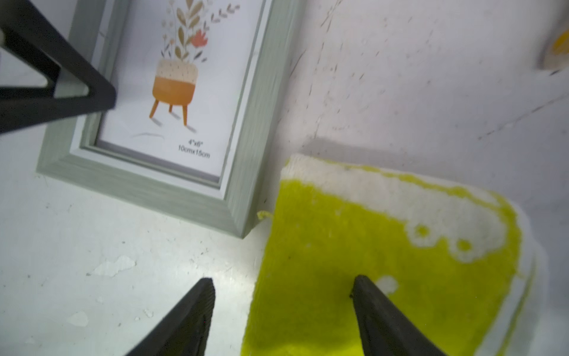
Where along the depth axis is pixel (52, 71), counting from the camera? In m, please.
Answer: 0.117 metres, roughly.
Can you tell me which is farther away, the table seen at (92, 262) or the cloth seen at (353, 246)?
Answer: The table is deeper.
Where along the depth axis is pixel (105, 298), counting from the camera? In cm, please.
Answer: It's roughly 14.7 centimetres from the lens.
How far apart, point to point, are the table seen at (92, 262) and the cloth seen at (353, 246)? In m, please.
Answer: It comes to 0.187 metres.
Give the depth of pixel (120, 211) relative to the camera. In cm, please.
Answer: Estimated at 14.6 centimetres.
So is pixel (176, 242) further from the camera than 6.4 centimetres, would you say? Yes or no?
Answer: Yes
